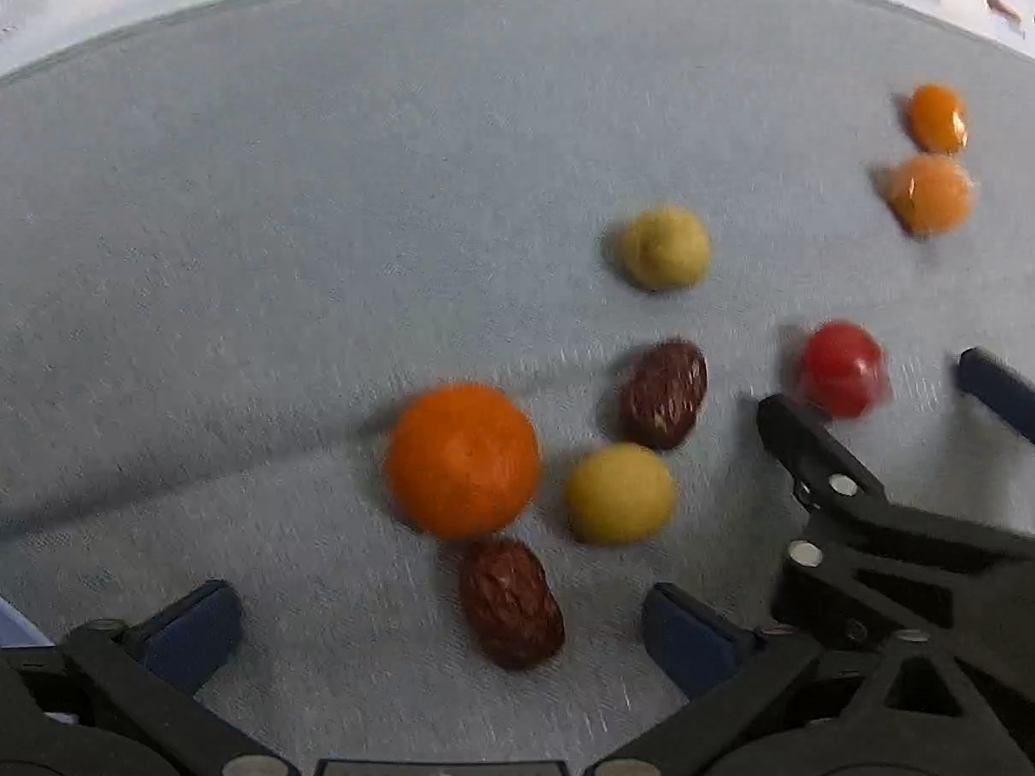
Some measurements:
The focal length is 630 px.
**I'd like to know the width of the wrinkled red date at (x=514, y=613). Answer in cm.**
1.9 centimetres

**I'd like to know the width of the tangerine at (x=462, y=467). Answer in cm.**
3.4 centimetres

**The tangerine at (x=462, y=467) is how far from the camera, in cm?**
13.5 centimetres

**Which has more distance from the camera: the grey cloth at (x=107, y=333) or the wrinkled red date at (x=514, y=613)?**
the grey cloth

